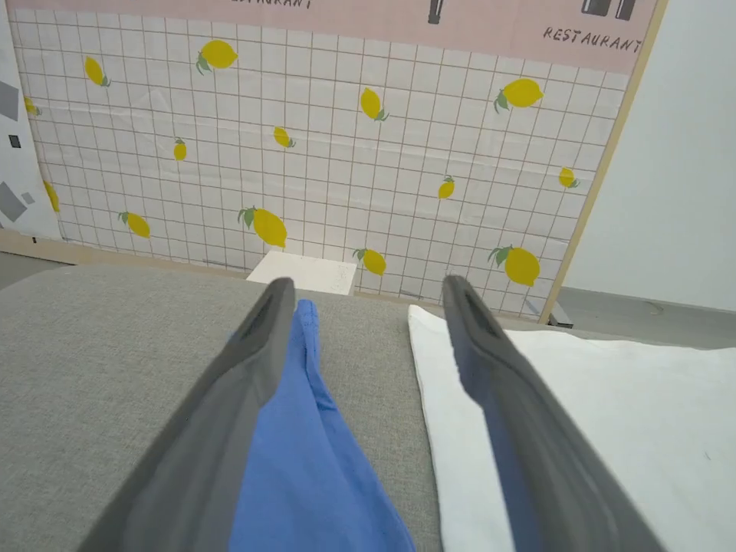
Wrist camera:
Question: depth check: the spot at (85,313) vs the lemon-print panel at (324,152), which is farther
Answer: the lemon-print panel at (324,152)

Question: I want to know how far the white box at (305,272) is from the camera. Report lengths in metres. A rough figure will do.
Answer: around 0.85m

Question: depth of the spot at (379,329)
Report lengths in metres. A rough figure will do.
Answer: around 0.34m

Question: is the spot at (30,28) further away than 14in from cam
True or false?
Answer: true

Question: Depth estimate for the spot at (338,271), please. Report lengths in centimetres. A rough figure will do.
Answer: around 88cm

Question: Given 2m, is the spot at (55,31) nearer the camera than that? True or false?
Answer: true

